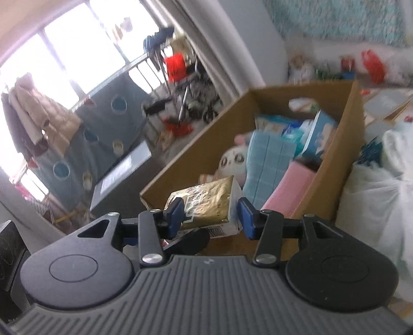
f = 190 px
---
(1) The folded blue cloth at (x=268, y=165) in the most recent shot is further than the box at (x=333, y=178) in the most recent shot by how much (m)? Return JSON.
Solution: {"answer_m": 0.12}
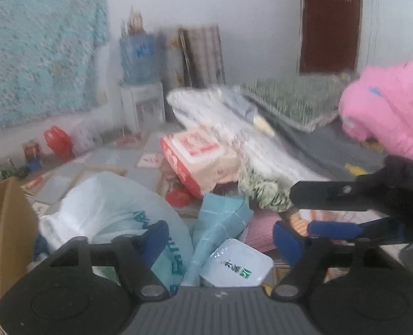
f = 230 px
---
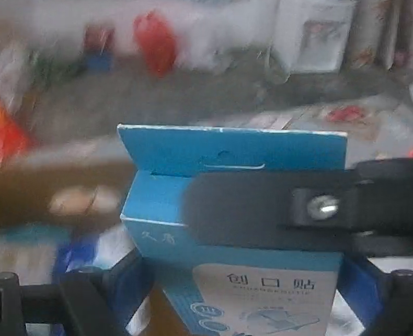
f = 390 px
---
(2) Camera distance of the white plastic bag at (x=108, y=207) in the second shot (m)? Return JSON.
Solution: {"answer_m": 0.23}
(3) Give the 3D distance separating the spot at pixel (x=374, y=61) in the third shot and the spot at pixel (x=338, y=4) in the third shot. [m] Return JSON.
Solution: {"answer_m": 0.44}
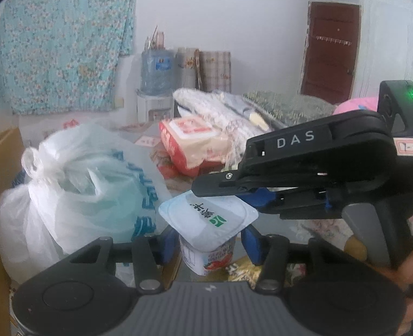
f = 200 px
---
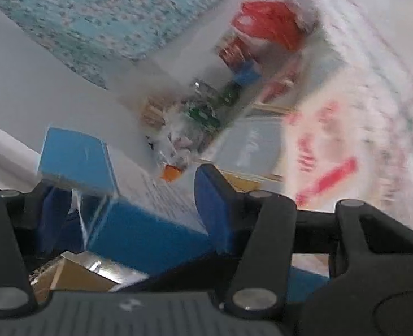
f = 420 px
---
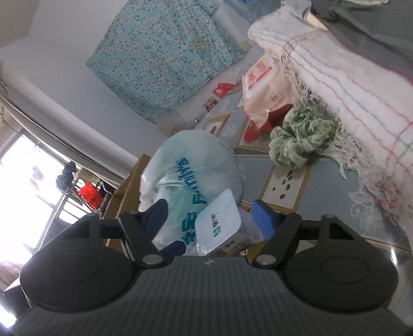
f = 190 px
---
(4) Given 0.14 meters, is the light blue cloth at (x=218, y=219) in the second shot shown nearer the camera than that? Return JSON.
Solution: {"answer": false}
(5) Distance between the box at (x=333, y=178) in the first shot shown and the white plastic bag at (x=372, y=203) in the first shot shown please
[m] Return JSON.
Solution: {"answer_m": 0.06}
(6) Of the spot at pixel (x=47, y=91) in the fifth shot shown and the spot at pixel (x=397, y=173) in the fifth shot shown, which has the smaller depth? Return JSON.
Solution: {"answer": "spot at pixel (x=397, y=173) in the fifth shot shown"}
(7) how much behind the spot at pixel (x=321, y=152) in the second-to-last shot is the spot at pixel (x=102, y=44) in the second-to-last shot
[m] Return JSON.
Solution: {"answer_m": 1.60}
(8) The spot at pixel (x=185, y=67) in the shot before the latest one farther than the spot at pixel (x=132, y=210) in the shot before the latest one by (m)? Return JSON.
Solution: {"answer_m": 1.81}
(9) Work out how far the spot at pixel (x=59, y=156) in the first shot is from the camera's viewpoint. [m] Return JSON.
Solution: {"answer_m": 1.71}
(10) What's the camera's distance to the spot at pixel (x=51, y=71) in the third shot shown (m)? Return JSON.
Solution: {"answer_m": 1.60}
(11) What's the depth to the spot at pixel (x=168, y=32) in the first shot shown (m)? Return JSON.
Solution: {"answer_m": 1.82}
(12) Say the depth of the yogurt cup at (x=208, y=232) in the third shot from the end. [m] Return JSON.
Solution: {"answer_m": 0.12}
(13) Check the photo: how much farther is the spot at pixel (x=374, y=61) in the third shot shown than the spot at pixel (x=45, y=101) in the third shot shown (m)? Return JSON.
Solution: {"answer_m": 0.26}
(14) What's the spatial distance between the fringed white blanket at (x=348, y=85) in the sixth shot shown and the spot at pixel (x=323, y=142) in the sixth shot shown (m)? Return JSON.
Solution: {"answer_m": 0.07}
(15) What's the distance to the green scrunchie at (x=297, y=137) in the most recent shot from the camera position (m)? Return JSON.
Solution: {"answer_m": 0.20}
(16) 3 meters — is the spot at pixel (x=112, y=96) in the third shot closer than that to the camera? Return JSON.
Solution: {"answer": true}
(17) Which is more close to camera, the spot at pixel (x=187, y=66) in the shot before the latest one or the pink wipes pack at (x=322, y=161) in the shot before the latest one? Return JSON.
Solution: {"answer": "pink wipes pack at (x=322, y=161) in the shot before the latest one"}
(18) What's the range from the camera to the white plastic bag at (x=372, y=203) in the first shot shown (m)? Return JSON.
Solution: {"answer_m": 0.15}
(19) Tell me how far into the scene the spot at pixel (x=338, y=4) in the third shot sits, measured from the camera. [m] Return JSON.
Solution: {"answer_m": 1.48}
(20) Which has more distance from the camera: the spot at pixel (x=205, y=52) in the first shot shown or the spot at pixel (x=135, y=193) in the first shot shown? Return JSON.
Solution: {"answer": "spot at pixel (x=205, y=52) in the first shot shown"}
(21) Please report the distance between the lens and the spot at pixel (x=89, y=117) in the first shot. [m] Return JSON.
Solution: {"answer_m": 1.88}
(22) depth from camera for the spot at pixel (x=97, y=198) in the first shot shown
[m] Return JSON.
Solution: {"answer_m": 1.10}
